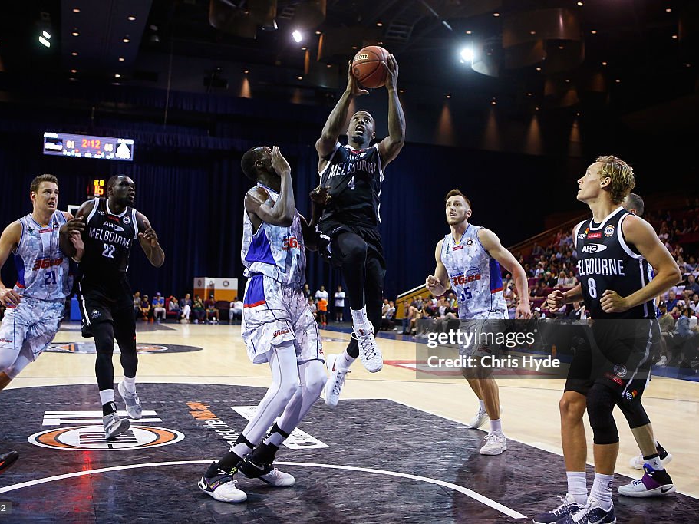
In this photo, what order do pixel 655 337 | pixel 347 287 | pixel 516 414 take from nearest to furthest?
pixel 655 337, pixel 347 287, pixel 516 414

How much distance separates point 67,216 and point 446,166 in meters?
23.3

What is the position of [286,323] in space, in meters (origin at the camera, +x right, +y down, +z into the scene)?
(-0.35, 0.34, 3.66)

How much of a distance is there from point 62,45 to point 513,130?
1659cm

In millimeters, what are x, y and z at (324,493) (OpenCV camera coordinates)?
(-139, 1271, 3604)

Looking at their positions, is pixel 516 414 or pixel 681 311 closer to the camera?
pixel 516 414

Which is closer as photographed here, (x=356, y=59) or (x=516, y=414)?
(x=356, y=59)

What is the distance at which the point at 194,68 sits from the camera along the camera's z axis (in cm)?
2324

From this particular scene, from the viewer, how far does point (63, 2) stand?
15.9 m

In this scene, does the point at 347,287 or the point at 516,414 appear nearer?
the point at 347,287

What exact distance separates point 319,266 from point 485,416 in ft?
66.1

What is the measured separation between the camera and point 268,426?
360 cm

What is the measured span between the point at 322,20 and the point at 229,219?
1072 centimetres

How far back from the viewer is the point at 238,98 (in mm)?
23019

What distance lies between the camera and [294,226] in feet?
12.6

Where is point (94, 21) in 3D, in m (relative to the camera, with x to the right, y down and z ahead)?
(-6.68, -6.32, 17.13)

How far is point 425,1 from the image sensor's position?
50.4 feet

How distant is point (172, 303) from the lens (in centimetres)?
2303

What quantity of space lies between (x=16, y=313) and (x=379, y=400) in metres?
3.70

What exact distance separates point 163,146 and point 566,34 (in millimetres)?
13777

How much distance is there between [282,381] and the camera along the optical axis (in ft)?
11.8

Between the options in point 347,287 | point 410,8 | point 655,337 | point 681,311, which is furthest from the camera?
point 410,8

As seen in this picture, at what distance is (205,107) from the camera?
22876 mm
